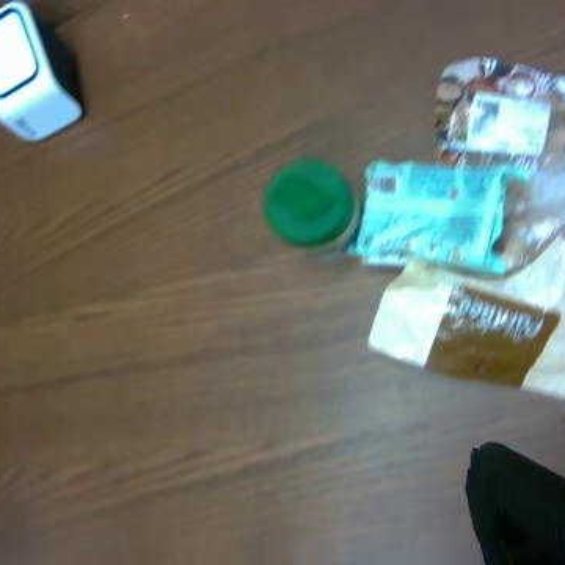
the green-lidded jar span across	3 in
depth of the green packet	14 in
